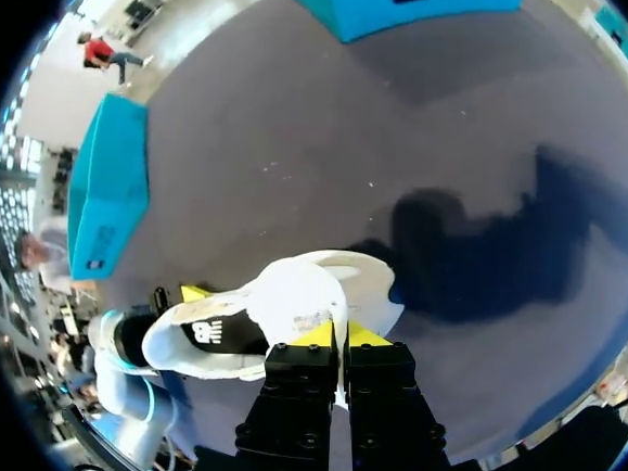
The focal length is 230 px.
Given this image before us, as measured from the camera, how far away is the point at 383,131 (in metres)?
0.208

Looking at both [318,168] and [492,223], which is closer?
[492,223]

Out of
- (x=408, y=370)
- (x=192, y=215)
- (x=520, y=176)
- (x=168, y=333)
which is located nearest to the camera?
(x=408, y=370)

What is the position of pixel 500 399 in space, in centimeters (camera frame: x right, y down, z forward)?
(21.7, 20.3, 15.0)

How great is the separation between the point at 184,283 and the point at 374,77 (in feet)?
1.245

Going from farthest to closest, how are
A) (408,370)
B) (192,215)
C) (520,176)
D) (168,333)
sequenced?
1. (192,215)
2. (168,333)
3. (520,176)
4. (408,370)

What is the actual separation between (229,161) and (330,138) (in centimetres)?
13.7

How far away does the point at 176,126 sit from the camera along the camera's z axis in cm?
32.9

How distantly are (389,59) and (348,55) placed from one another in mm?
52

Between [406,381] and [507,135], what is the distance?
25.1cm

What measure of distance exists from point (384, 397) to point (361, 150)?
21.2 centimetres

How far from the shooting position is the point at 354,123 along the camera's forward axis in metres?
0.218

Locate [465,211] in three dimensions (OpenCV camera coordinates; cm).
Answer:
(14.2, -2.4, 18.0)

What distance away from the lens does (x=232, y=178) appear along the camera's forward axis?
272mm

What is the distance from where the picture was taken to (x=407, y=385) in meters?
0.064

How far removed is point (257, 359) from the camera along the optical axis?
0.706 feet

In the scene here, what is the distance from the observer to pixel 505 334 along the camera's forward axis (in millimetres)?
158

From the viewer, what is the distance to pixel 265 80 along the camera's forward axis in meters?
0.261

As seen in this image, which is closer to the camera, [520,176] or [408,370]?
[408,370]

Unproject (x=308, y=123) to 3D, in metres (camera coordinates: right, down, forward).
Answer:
(-0.009, -0.126, 0.236)

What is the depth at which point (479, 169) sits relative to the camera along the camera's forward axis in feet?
0.569

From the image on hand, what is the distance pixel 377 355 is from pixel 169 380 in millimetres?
525
